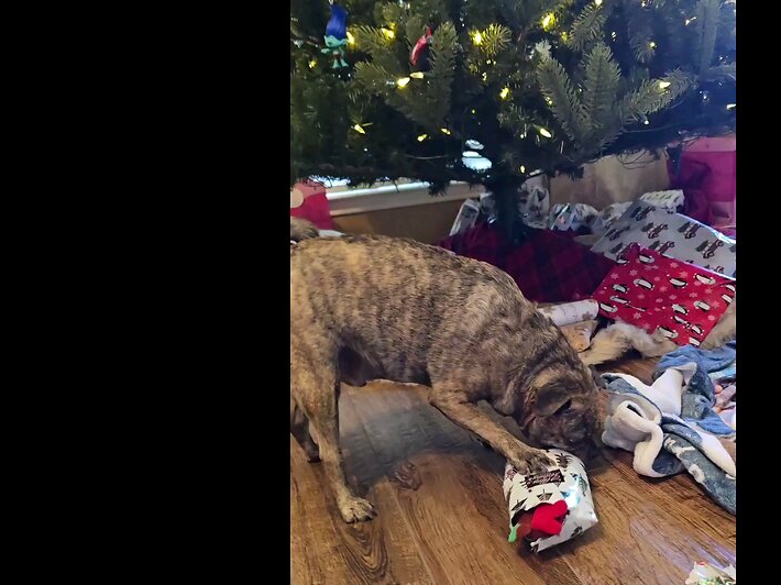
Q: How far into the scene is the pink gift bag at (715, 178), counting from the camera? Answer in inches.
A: about 93.4 inches
